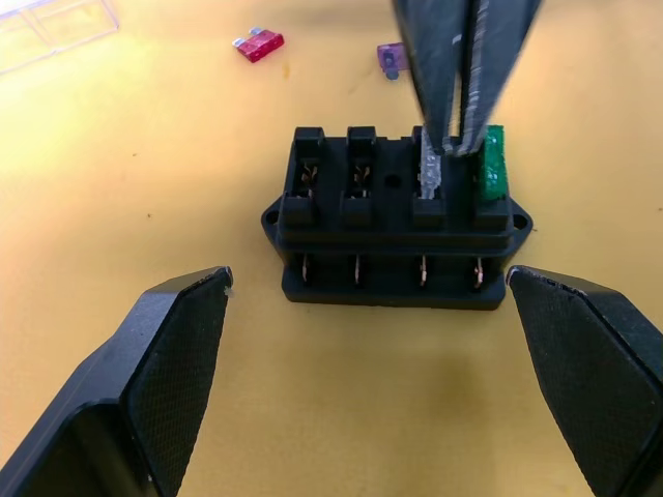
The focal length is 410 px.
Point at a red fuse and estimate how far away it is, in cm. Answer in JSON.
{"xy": [259, 45], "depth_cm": 18.1}
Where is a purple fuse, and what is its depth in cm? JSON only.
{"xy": [388, 57], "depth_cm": 16.7}
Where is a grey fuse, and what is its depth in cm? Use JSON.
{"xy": [431, 179], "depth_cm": 10.4}
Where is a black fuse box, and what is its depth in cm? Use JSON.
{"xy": [393, 223], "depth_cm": 10.4}
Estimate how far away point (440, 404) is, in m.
0.104
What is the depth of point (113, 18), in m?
0.207
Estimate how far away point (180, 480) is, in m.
0.071
